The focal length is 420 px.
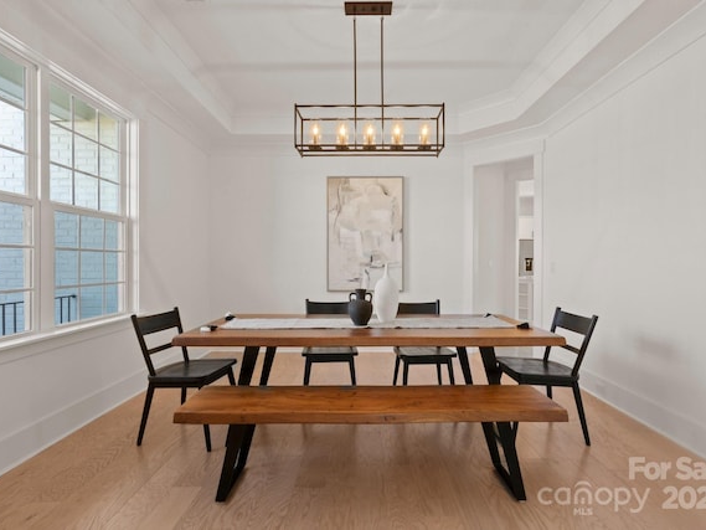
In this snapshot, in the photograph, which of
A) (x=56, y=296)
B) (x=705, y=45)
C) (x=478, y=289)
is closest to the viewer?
(x=705, y=45)

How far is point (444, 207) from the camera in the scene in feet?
17.6

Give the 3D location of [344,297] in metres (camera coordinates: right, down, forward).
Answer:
(-0.11, 0.41, 5.36)

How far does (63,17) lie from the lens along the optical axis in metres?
2.67

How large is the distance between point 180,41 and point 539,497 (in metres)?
4.03

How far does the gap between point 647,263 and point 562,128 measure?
184 cm

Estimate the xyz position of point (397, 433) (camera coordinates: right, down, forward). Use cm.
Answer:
(30, 114, 282)

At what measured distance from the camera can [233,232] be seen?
5.43 m

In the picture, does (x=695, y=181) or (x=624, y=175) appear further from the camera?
(x=624, y=175)

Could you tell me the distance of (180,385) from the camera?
2.55 meters

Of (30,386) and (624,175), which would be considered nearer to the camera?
(30,386)

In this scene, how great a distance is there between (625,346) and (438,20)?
292 centimetres

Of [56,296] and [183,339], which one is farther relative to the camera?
[56,296]

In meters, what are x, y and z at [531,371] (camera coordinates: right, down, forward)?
(1.14, 0.68, 2.64)

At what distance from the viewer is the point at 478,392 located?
7.26 ft

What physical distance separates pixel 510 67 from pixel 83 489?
451 cm

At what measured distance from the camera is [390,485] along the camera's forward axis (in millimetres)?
2159

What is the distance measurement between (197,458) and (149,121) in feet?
9.87

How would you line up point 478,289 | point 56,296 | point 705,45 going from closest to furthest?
point 705,45 < point 56,296 < point 478,289

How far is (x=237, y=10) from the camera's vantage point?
3.05m

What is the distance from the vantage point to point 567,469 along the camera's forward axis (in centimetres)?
231

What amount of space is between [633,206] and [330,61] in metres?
2.83

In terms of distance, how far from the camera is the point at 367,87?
14.3ft
